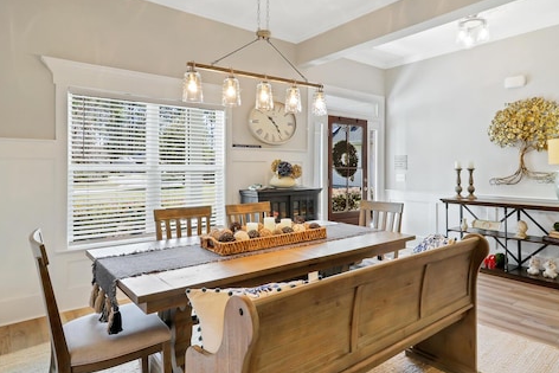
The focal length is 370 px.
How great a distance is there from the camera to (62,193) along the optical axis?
10.7ft

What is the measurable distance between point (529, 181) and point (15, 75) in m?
5.50

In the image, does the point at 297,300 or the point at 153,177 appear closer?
the point at 297,300

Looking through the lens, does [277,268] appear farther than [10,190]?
No

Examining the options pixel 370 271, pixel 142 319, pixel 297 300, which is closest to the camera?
pixel 297 300

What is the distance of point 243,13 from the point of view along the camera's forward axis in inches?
158

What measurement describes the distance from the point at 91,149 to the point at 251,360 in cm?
286

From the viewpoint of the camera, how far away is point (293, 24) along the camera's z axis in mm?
4325

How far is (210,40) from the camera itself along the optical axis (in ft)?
13.3

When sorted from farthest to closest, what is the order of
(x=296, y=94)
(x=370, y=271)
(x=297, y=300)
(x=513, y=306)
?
(x=513, y=306)
(x=296, y=94)
(x=370, y=271)
(x=297, y=300)

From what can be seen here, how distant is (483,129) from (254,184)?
10.4ft

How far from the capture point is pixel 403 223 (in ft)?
19.6

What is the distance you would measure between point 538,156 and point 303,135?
2858 mm

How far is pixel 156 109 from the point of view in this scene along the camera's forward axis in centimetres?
377

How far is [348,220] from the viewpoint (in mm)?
5861

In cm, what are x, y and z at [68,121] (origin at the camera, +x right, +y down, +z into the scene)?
(-189, -59, 326)

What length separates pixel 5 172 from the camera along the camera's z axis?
299 centimetres

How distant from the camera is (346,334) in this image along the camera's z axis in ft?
5.35

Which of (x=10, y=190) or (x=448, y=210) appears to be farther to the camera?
(x=448, y=210)

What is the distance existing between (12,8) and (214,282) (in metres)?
2.93

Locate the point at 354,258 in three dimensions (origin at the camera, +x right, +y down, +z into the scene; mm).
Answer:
(503, 478, 2468)

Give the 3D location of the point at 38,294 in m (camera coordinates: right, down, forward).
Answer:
(-2.08, 0.92, 3.21)

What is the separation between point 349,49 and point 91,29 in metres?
2.68
